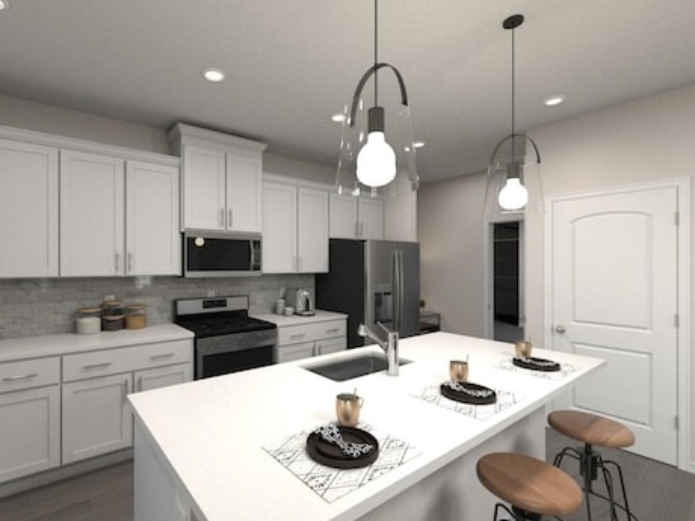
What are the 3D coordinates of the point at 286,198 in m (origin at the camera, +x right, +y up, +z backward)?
(-0.70, 0.66, -3.89)

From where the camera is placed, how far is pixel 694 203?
9.77ft

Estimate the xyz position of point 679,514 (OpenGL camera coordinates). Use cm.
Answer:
(191, -150, -245)

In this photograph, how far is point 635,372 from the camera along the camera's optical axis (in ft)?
10.6

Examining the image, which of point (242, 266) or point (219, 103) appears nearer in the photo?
point (219, 103)

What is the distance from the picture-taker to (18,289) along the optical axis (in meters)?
2.43

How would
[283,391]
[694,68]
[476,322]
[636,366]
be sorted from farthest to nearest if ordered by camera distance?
[476,322] → [636,366] → [694,68] → [283,391]

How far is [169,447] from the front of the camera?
100 cm

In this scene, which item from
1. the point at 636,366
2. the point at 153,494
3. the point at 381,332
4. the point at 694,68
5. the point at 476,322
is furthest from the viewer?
the point at 476,322

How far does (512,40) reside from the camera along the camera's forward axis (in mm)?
2206

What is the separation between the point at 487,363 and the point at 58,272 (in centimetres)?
290

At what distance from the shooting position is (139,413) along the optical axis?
122 cm

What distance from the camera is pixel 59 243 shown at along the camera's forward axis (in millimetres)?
2407

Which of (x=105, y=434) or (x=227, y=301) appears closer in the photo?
(x=105, y=434)

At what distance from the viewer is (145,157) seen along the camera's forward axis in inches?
111

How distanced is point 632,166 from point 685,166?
11.6 inches

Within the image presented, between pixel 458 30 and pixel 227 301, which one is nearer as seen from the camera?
pixel 458 30

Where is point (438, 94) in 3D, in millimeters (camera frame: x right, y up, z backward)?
(634, 1224, -2842)

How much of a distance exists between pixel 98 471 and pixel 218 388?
1761 millimetres

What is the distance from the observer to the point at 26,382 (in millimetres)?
2033

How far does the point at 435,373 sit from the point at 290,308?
2364mm

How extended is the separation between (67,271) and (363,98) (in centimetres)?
253

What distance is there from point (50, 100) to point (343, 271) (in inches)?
120
